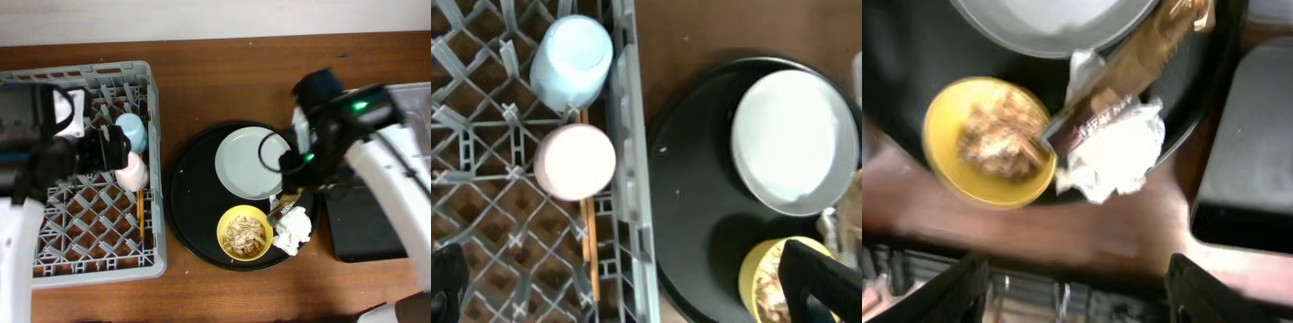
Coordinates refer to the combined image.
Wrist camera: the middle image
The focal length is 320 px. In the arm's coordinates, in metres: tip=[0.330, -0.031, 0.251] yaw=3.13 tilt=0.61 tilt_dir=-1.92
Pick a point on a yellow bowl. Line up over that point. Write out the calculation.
Yellow bowl: pixel (758, 276)
Spot straight below the gripper: (571, 202)
Gap right in the image ≈ 0.209 m
Gap up in the image ≈ -0.082 m
Image right, in the arm's axes = (cos(yaw), sin(yaw)) = (cos(3.13), sin(3.13)) = (-1.000, 0.012)
Image up, in the arm's axes = (-sin(yaw), cos(yaw)) = (-0.012, -1.000)
Move = gap right × image right + gap up × image up = 0.209 × (-1.000, 0.012) + (-0.082) × (-0.012, -1.000) = (-0.208, 0.085) m
Target = tip + move = (0.330, -0.031) + (-0.208, 0.085) = (0.122, 0.054) m
Length of the move = √((-0.208)² + 0.085²) = 0.225 m
Lined up before the move (within 0.02 m)? 0.225 ≥ 0.02, so no
